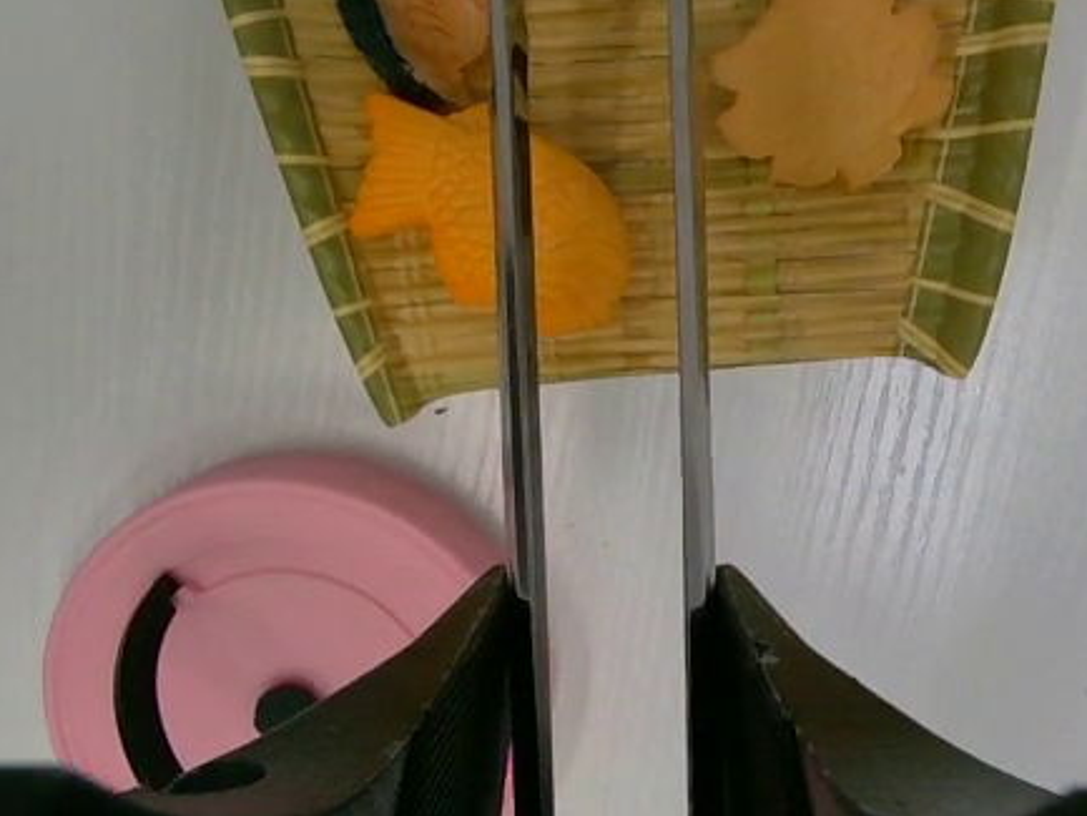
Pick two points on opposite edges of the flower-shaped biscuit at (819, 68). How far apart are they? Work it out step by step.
Real span ≈ 3.7 cm
Edges: (760, 17), (903, 139)
Span in pixels = √((903 - 760)² + (139 - 17)²) = 188 px
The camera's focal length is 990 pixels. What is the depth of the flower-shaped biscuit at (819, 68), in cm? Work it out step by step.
Distance = focal length · real span / span in pixels = 990 · 3.7 / 188 = 19.5 cm
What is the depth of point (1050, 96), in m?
0.22
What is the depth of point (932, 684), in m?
0.25
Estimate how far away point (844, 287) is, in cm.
20.4
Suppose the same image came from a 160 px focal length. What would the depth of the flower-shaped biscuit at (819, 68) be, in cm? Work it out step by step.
Distance = focal length · real span / span in pixels = 160 · 3.7 / 188 = 3.1 cm
